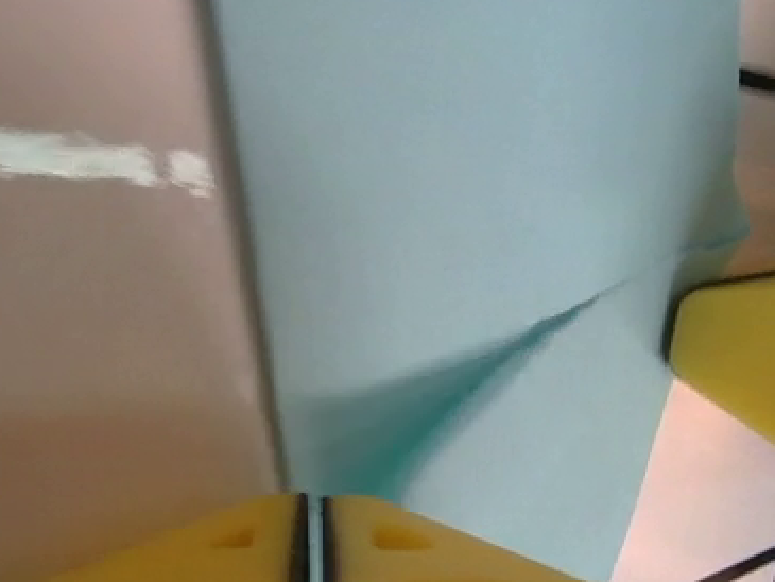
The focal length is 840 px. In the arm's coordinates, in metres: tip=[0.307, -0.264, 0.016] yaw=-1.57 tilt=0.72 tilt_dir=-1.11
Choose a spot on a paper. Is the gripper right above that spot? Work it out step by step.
Paper: pixel (476, 75)
Spot straight below the gripper: (274, 506)
Error right in the picture ≈ 0.032 m
Error up in the picture ≈ 0.050 m
Picture right, in the arm's axes = (cos(yaw), sin(yaw)) = (cos(-1.57), sin(-1.57)) = (0.001, -1.000)
Picture up, in the arm's axes = (-sin(yaw), cos(yaw)) = (1.000, 0.001)
Move = error right × picture right + error up × picture up = 0.032 × (0.001, -1.000) + 0.050 × (1.000, 0.001) = (0.050, -0.032) m
New position = tip + move = (0.307, -0.264) + (0.050, -0.032) = (0.357, -0.296) m
Length of the move = √(0.050² + (-0.032)²) = 0.059 m
Lined up (within 0.02 m)? 0.059 ≥ 0.02, so no
